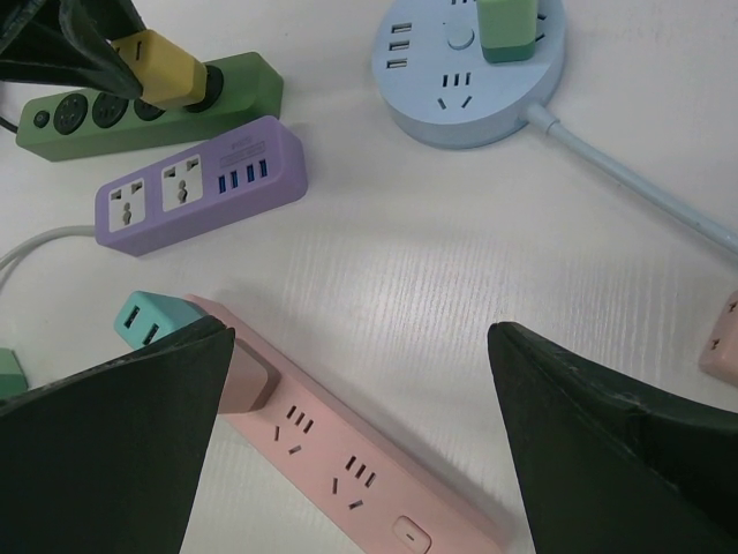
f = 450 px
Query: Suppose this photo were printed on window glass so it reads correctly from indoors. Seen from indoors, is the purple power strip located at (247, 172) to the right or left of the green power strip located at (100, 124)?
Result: right
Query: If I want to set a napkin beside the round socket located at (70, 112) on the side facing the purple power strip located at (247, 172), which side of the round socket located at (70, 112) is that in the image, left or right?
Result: right
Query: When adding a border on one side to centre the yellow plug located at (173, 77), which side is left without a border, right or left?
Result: right
